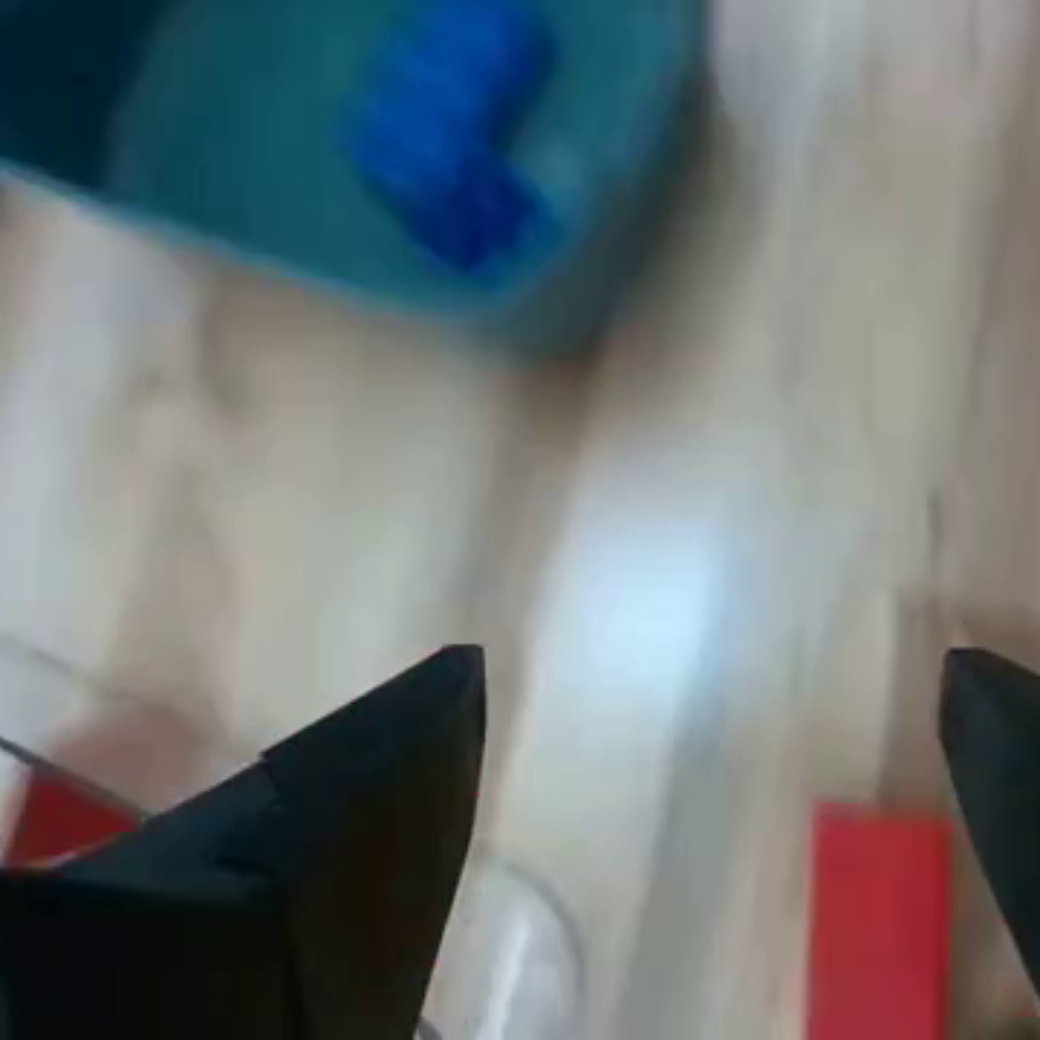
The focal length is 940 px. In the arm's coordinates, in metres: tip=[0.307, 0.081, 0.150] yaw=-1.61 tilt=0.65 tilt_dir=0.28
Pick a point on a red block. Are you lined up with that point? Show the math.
Red block: at (879, 911)
Where the gripper would land, going straight down: (802, 741)
Offset right in the image ~ 0.016 m
Offset up in the image ~ -0.037 m
Image right, in the arm's axes = (cos(yaw), sin(yaw)) = (cos(-1.61), sin(-1.61)) = (-0.039, -0.999)
Image up, in the arm's axes = (-sin(yaw), cos(yaw)) = (0.999, -0.039)
Move = offset right * image right + offset up * image up = 0.016 * (-0.039, -0.999) + (-0.037) * (0.999, -0.039) = (-0.038, -0.015) m
Target = tip + move = (0.307, 0.081) + (-0.038, -0.015) = (0.269, 0.066) m
Length of the move = sqrt((-0.038)**2 + (-0.015)**2) = 0.041 m
Lined up (within 0.02 m)? 0.041 >= 0.02, so no
